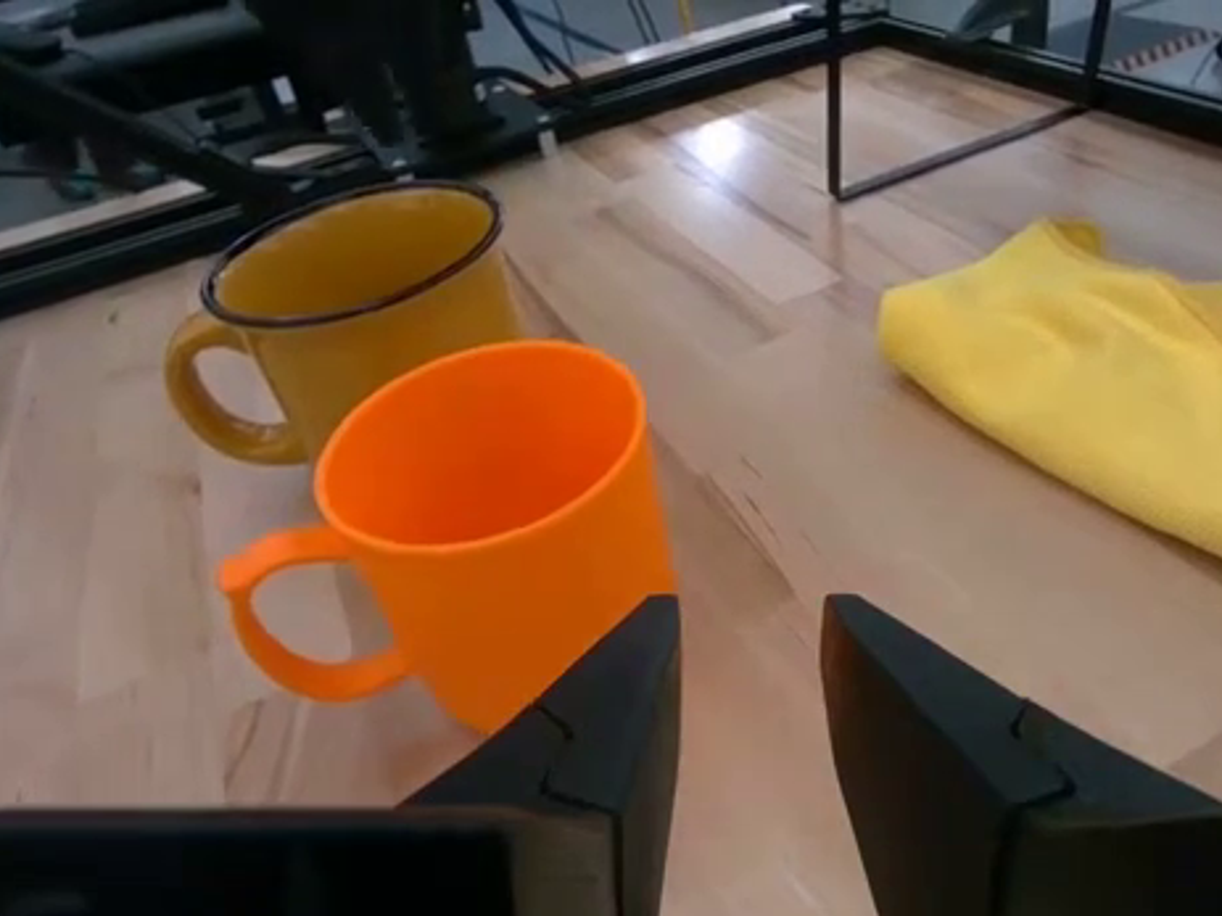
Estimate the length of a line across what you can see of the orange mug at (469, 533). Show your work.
Physical size ≈ 12.9 cm
Edges: (280, 685), (641, 396)
Size in pixels = √((641 - 280)² + (685 - 396)²) = 462 px
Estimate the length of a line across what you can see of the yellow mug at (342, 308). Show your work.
Physical size ≈ 14.2 cm
Edges: (176, 410), (499, 214)
Size in pixels = √((499 - 176)² + (410 - 214)²) = 378 px
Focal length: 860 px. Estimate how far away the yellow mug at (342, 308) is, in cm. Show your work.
Depth = focal length · physical size / size in pixels = 860 · 14.2 / 378 = 32.3 cm
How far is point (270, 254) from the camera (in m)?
0.333
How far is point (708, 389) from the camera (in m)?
0.382
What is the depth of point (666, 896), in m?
0.218
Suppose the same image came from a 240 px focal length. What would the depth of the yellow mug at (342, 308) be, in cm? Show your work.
Depth = focal length · physical size / size in pixels = 240 · 14.2 / 378 = 9.0 cm
